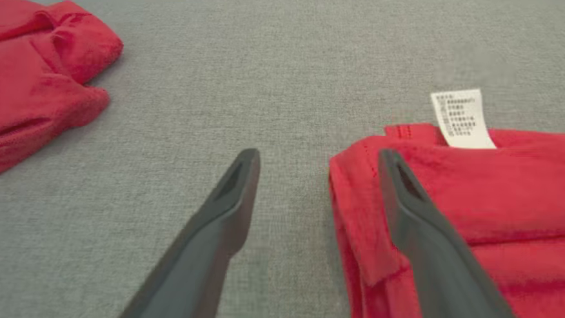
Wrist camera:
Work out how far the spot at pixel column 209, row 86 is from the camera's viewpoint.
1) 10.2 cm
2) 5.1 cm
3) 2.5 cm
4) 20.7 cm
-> 4
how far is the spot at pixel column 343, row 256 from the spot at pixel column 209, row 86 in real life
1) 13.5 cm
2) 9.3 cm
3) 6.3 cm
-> 1
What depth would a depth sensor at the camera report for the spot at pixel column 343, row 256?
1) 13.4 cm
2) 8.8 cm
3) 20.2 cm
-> 1
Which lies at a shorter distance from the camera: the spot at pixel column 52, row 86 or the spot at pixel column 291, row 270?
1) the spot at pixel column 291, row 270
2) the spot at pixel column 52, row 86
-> 1
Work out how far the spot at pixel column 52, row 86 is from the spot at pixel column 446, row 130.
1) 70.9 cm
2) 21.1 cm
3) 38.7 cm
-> 2
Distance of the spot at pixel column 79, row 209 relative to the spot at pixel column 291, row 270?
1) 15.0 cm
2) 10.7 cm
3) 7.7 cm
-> 2
